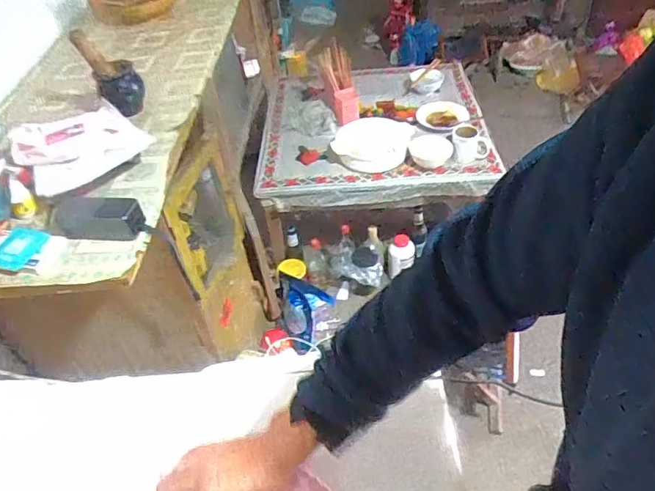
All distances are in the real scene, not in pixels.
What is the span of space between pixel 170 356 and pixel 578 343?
3.509ft

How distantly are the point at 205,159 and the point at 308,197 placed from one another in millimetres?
478

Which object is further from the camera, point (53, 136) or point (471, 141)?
point (471, 141)

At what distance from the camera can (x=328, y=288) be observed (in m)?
1.802

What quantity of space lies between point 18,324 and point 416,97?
1512mm

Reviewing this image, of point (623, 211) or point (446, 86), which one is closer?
point (623, 211)

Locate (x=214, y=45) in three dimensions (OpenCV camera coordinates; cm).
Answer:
(-31.9, -56.6, 139.2)

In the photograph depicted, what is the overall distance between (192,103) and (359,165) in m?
0.634

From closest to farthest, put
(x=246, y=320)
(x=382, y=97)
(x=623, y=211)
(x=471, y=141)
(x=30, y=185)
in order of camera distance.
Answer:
1. (x=623, y=211)
2. (x=30, y=185)
3. (x=246, y=320)
4. (x=471, y=141)
5. (x=382, y=97)

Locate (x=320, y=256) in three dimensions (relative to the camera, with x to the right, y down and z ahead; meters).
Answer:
(-0.027, 0.039, 1.819)

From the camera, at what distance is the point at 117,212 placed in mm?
779

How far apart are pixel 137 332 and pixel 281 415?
75.1cm

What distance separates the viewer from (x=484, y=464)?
137.4 cm

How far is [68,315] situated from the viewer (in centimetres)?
108.5

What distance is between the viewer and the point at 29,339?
1112 millimetres

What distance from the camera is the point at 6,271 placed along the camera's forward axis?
76.8 cm

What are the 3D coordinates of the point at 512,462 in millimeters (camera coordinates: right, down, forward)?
(514, 604, 1375)

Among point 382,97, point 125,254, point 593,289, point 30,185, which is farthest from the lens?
point 382,97

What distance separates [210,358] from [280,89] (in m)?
1.261

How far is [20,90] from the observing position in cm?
120.8

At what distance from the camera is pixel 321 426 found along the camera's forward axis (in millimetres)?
481

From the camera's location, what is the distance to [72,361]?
1192mm

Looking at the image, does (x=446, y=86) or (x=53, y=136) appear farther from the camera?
(x=446, y=86)
